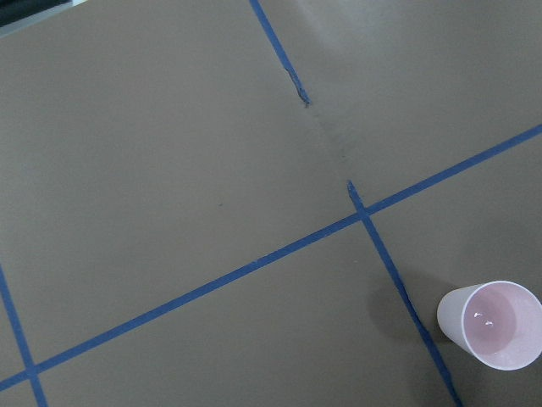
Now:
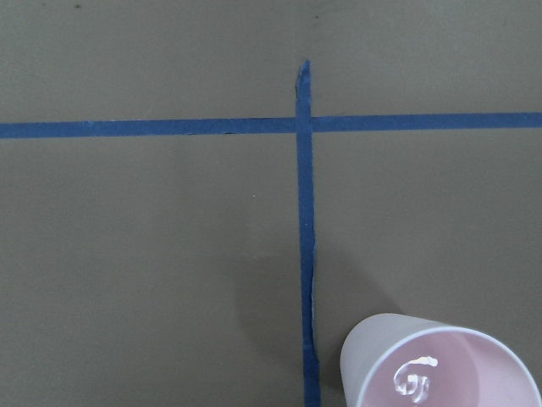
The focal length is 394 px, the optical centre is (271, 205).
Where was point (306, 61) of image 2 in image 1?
[349, 181]
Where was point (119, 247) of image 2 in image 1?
[300, 318]
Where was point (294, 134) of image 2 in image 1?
[360, 221]
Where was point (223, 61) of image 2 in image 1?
[307, 199]
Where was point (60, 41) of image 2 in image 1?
[221, 226]
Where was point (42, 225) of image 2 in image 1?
[256, 325]
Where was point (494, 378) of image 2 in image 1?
[516, 299]
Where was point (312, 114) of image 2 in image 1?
[364, 207]
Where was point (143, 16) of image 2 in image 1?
[257, 194]
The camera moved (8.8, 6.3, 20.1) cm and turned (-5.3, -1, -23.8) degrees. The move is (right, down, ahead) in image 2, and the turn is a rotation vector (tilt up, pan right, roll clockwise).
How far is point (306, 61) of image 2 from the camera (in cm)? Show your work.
Match in image 1: (349, 181)
Lens distortion: small
Corrected for the turn = (349, 181) rotated by (5.3, 1, 23.8) degrees = (367, 180)
Parallax in y = 180 - 61 = 119 px
Pixels from centre = 180 - 205 = -25 px
Depth = (focal length · move down - pixels from centre · move ahead) / parallax = (394 · 6.3 - (-25) · 20.1) / 119 = (2482.2 - (-502.5)) / 119 = 2984.7 / 119 = 25.1 cm
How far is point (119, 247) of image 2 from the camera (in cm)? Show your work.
Match in image 1: (300, 318)
Lens distortion: small
Corrected for the turn = (300, 318) rotated by (5.3, 1, 23.8) degrees = (266, 284)
Parallax in x = 266 - 119 = 147 px
Pixels from centre = 266 - 271 = -5 px
Depth = (focal length · move right - pixels from centre · move ahead) / parallax = (394 · 8.8 - (-5) · 20.1) / 147 = (3467.2 - (-100.5)) / 147 = 3567.7 / 147 = 24.3 cm
